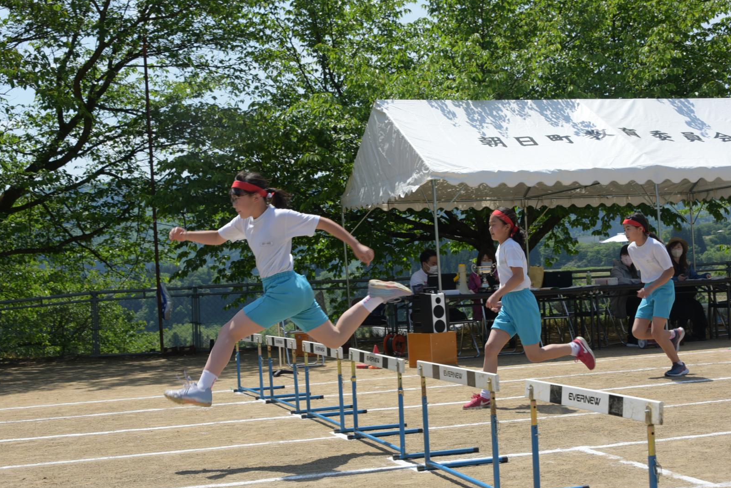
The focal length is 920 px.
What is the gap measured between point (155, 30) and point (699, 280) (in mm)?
13524

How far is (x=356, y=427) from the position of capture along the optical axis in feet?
26.1

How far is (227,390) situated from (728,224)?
859 inches

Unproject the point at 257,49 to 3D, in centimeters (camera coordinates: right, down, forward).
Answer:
(-272, -491, 2333)

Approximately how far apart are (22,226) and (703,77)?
17020 millimetres

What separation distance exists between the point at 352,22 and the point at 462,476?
64.7 feet

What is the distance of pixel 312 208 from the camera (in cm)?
1983

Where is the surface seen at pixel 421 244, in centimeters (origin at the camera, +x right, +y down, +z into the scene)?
(147, 3, 2432)

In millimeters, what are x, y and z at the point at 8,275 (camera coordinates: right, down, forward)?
(-11041, 982, 28338)

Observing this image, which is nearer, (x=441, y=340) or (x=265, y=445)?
(x=265, y=445)

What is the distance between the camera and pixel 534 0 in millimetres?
25810

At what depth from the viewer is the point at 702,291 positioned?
1739cm

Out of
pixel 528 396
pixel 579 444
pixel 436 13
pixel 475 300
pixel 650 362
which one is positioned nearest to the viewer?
pixel 528 396

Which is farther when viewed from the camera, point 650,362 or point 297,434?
point 650,362

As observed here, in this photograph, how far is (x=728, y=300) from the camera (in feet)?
57.4

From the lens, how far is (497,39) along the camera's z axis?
2354cm

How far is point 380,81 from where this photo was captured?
66.6ft

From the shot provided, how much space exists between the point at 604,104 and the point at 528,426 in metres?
10.5

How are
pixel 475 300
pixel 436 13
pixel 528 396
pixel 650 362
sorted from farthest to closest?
pixel 436 13
pixel 475 300
pixel 650 362
pixel 528 396

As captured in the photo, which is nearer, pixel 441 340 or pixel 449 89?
pixel 441 340

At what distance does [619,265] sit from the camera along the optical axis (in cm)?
1719

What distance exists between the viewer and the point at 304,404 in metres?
10.5

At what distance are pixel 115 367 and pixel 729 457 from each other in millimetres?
13599
